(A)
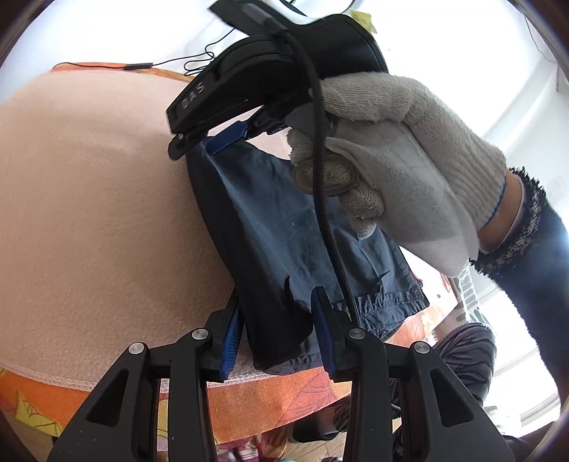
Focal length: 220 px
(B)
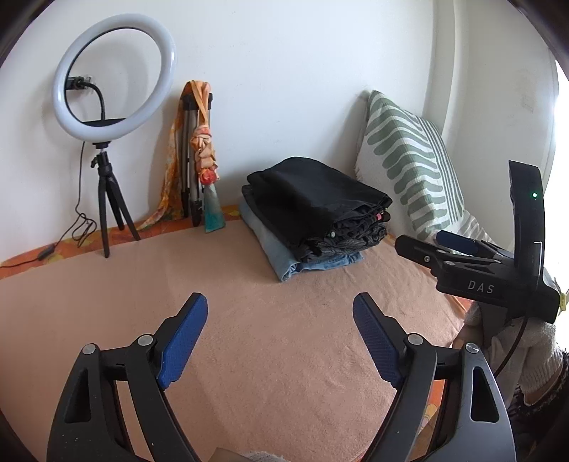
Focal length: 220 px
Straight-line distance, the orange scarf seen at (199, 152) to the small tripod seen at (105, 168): 0.174 m.
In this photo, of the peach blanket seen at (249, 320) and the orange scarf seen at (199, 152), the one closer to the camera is the peach blanket.
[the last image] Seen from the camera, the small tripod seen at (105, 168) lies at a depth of 0.250 m.
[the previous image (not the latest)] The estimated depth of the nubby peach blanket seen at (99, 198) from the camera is 0.130 m.
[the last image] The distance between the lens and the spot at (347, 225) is 0.351 m.
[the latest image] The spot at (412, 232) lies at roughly 0.576 m from the camera.
